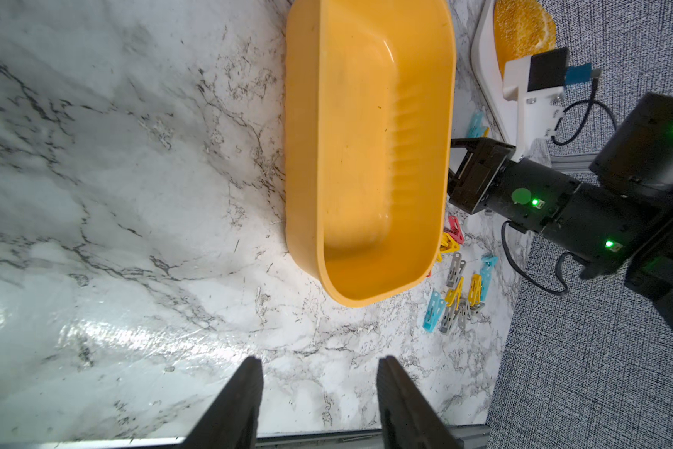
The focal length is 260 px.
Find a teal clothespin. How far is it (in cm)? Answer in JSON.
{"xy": [435, 309], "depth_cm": 39.7}
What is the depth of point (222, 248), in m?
0.191
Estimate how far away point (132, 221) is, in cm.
15.6
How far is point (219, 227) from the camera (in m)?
0.188
